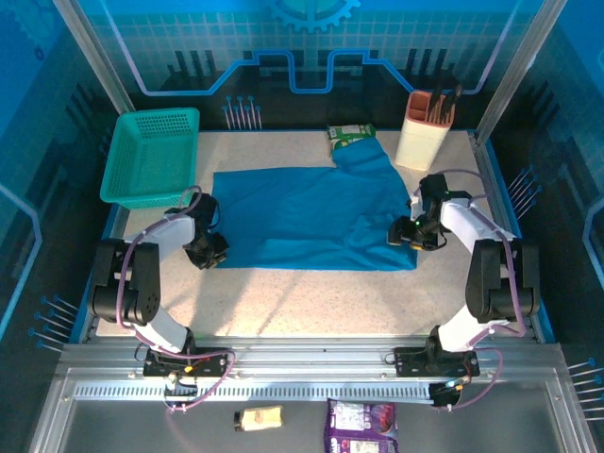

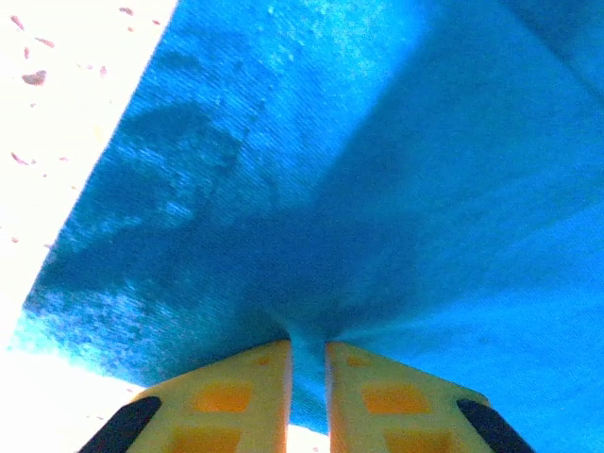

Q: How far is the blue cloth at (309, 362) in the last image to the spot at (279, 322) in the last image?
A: 1.6 cm
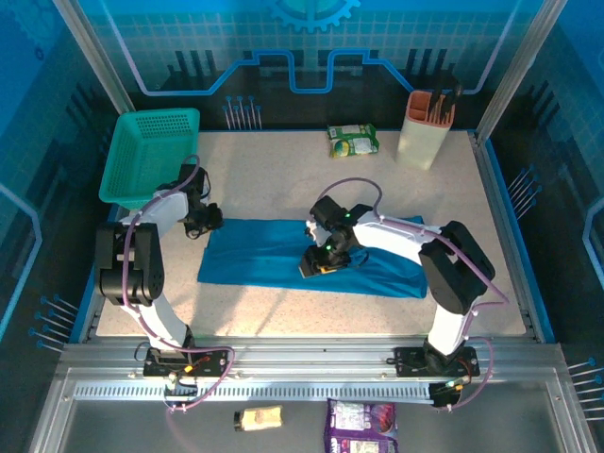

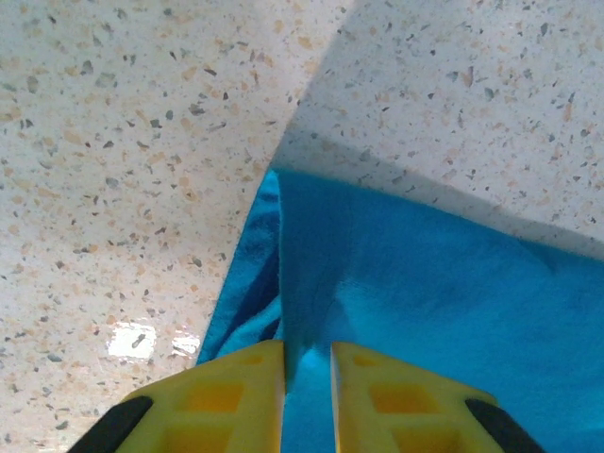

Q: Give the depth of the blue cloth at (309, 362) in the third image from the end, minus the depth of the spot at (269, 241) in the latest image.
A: -2.1 cm
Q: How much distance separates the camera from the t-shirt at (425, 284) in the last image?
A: 13.0 cm
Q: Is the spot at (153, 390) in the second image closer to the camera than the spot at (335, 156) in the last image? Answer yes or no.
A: Yes
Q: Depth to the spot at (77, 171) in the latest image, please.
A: 10.6 cm
